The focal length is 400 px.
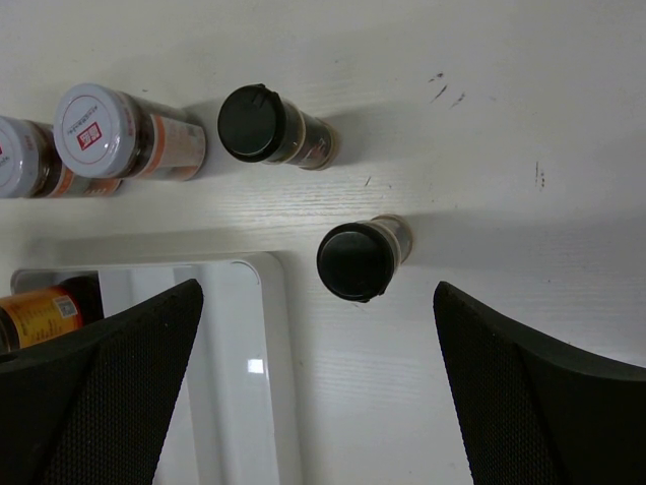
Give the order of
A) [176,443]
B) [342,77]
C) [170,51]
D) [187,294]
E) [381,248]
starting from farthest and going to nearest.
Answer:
[176,443] → [170,51] → [342,77] → [381,248] → [187,294]

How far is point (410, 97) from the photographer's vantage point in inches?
11.14

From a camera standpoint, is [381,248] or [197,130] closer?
[381,248]

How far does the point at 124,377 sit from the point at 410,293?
23.2 cm

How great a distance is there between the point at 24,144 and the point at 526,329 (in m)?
0.339

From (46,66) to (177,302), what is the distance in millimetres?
397

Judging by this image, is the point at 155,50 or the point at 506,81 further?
the point at 155,50

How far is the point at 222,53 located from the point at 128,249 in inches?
7.89

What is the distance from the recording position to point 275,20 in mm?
310

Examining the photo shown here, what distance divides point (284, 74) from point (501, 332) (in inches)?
10.92

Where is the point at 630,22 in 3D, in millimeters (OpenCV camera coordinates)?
(188, -134, 236)

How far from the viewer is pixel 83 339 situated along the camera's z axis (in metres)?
0.091

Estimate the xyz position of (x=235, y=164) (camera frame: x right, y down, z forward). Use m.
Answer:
(-0.073, -0.066, 0.335)

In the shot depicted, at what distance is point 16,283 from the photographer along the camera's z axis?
38.1 cm

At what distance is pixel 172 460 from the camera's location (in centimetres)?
38.9

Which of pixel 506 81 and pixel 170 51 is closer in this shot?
pixel 506 81

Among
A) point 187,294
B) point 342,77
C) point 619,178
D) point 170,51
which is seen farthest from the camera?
point 170,51

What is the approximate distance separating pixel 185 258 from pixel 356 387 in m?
0.186

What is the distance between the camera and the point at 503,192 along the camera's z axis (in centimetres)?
27.0

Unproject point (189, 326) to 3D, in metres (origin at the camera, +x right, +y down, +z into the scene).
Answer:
(-0.046, 0.029, 0.138)

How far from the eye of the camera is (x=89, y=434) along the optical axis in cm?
8.3

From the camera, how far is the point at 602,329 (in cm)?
25.8

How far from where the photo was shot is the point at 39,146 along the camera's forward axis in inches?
11.63
